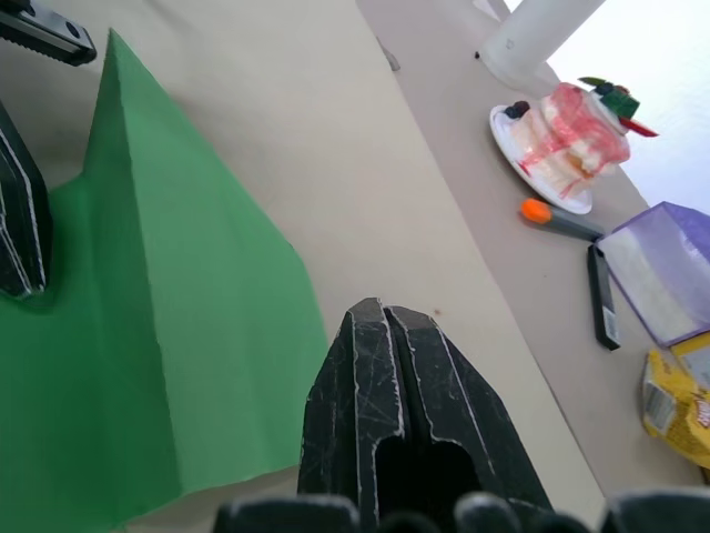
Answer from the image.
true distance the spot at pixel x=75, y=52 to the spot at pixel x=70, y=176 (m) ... 0.05
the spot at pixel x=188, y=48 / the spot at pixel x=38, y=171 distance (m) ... 0.12
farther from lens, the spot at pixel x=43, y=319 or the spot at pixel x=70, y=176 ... spot at pixel x=70, y=176
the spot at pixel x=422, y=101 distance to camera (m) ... 0.34
